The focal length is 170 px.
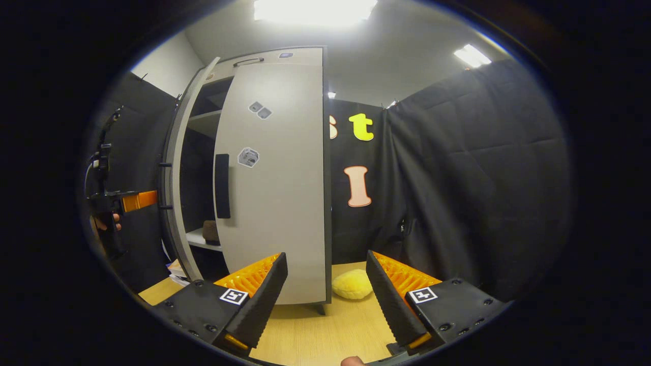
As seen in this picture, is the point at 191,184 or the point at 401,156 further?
the point at 401,156

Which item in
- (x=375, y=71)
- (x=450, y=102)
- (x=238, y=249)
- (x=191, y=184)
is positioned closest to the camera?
(x=238, y=249)

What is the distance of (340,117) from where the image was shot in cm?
119.6

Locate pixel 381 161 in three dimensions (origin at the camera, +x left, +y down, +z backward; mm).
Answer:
(-436, -220, -1225)

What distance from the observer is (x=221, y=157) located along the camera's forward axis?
254mm

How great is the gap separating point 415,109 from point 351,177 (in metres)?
0.762

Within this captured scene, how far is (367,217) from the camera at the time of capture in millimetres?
1174

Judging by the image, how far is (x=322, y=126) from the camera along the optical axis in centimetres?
35.5

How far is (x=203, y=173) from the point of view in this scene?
0.542m

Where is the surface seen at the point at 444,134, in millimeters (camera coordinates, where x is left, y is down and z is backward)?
(-678, -337, -705)

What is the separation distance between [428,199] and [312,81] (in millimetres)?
922

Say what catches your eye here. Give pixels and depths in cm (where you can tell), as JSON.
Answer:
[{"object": "white shelf", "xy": [196, 237], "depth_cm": 38.8}, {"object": "shoe cabinet", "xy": [265, 60]}, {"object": "yellow plush", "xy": [352, 284], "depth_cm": 50.1}, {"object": "table", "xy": [326, 335]}]

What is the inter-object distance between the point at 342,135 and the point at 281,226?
1.037 metres

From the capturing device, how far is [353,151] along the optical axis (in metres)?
1.194

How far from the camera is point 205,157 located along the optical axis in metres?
0.548

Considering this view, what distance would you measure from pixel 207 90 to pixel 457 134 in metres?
1.187

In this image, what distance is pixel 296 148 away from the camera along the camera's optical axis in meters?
0.335

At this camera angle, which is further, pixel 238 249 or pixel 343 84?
pixel 343 84
